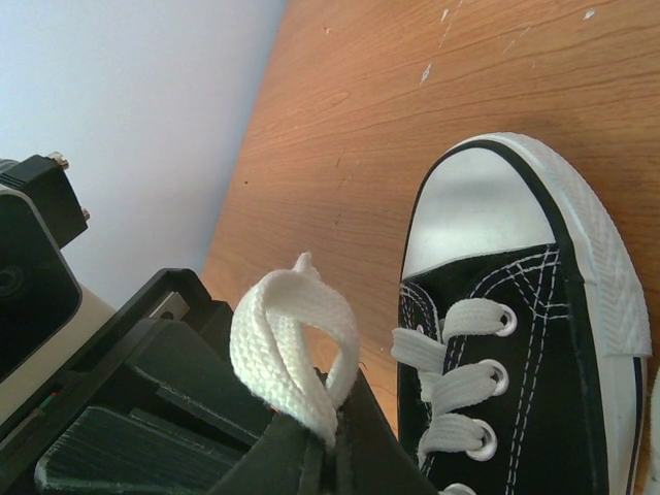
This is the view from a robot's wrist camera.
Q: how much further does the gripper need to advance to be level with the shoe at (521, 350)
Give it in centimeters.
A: In the pointing direction, the distance still to close between the jaws and the shoe at (521, 350) is 1.7 centimeters.
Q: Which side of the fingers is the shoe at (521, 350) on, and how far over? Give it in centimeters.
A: Centering the tool tip on the shoe at (521, 350) calls for a sideways translation of 5.1 centimeters to the right.
